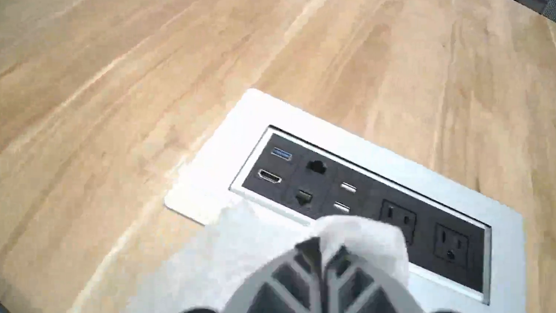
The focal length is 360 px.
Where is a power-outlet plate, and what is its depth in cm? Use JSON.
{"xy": [304, 179], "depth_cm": 24.7}
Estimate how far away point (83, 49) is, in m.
0.263
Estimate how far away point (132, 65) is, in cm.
26.7
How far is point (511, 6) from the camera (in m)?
0.599
